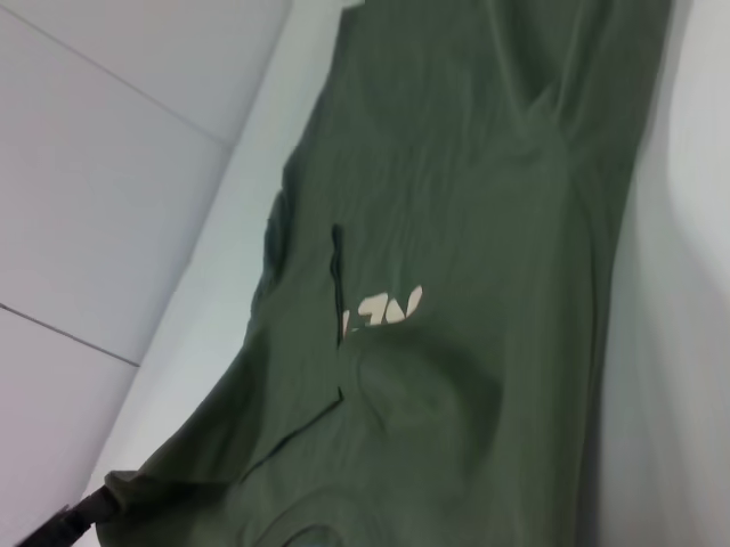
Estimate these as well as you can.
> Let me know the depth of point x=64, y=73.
That's 39.8in.
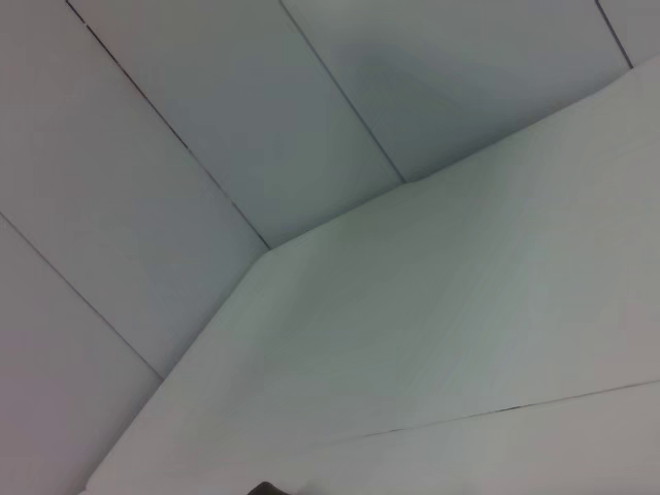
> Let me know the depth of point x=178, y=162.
That's 49.4in.
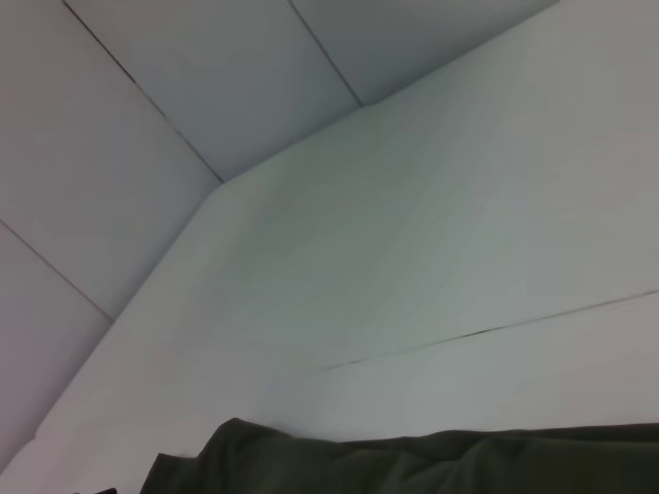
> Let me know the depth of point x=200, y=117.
That's 47.0in.
